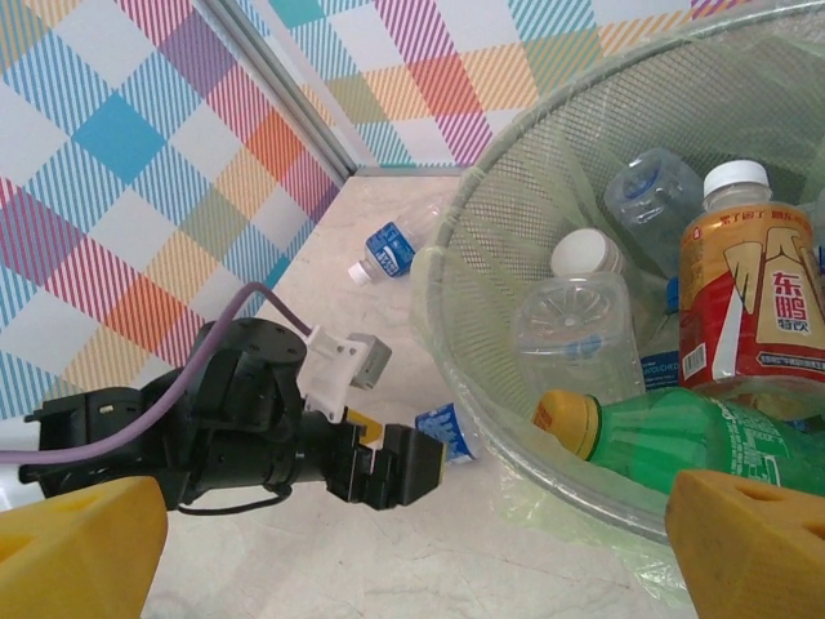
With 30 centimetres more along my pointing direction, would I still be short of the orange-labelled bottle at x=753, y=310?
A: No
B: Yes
A: No
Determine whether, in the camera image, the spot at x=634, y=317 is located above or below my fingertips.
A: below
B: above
B: above
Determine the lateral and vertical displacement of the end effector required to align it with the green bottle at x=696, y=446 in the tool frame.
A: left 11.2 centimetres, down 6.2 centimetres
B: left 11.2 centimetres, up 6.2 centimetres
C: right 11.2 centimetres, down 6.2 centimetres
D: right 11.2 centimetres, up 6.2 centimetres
C: right 11.2 centimetres, down 6.2 centimetres
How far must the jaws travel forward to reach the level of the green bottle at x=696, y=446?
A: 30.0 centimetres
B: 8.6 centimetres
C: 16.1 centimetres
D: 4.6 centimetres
B: 8.6 centimetres
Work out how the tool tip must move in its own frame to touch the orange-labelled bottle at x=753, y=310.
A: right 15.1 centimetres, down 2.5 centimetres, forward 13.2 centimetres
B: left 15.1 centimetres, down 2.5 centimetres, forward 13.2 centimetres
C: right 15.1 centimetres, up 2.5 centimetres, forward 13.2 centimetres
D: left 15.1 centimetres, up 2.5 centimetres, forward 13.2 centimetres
A: right 15.1 centimetres, down 2.5 centimetres, forward 13.2 centimetres
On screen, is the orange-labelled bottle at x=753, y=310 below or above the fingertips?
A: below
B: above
B: above
